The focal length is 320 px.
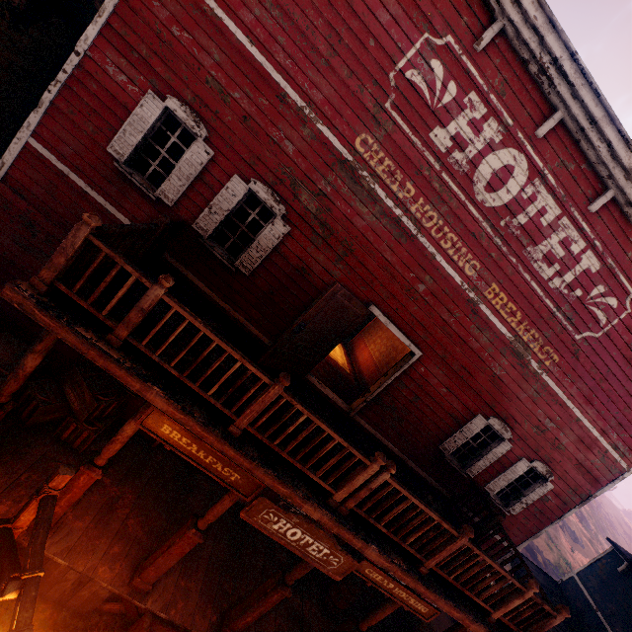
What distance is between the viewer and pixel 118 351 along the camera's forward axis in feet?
12.6

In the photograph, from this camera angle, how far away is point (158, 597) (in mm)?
5711

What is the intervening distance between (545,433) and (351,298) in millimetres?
6701

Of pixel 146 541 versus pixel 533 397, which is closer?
pixel 146 541

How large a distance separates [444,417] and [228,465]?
19.2 ft

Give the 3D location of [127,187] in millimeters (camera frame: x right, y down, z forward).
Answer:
(-3711, -2542, 6234)

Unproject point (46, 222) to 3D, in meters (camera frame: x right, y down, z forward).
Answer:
(-5.41, -1.88, 6.36)

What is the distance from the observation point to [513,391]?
26.0 feet

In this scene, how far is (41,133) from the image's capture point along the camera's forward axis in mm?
5902

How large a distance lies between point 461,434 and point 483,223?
17.2ft

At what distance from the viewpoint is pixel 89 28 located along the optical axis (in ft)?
17.9

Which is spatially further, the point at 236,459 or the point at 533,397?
the point at 533,397

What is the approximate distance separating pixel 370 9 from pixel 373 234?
12.6 feet

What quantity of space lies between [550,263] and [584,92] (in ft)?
10.4

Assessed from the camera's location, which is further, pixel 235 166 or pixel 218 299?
pixel 218 299

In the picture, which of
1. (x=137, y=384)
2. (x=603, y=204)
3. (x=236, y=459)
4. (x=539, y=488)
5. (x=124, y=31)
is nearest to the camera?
(x=137, y=384)

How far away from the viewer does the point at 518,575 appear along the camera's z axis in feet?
41.3

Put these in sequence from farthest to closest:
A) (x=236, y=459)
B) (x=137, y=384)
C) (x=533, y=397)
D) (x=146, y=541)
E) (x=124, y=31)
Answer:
(x=533, y=397)
(x=146, y=541)
(x=124, y=31)
(x=236, y=459)
(x=137, y=384)

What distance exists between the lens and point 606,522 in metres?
59.6

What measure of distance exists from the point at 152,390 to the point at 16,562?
218 cm

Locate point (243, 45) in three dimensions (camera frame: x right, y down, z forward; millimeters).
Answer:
(-1292, -4808, 5625)

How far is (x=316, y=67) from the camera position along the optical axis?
18.9 ft

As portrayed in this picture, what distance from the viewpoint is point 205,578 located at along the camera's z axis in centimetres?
655
